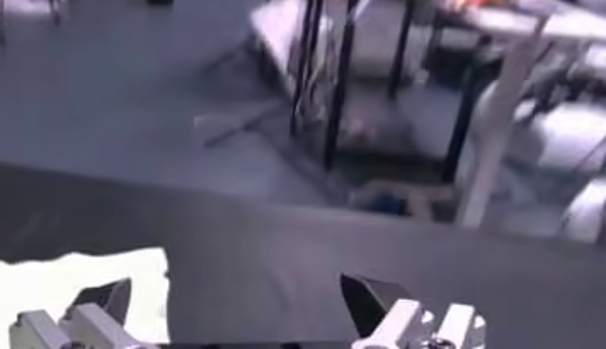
**Could you estimate how far point [402, 72] is from the camera, in m? Number only.**
3.68

**Could you estimate how far point [598, 0] is from the camera, in m? Number only.**
2.21

**Could you estimate how far point [514, 167] is from the camera, in m? Number only.**
2.56

**Could you estimate how far point [460, 273] is from the camera, in m? Number only.**
0.43

**Could you estimate how far point [283, 62] is from the camera, in m? Number only.**
3.04

**Could you estimate how far point [143, 17] is from the camera, in m? Number only.**
4.30

**Please estimate how far point [460, 273] lies from point [402, 72]. Measure in m. Number only.**
3.37

**how far between point [143, 17] and point [354, 82]
Measure in m. Number only.**
1.94

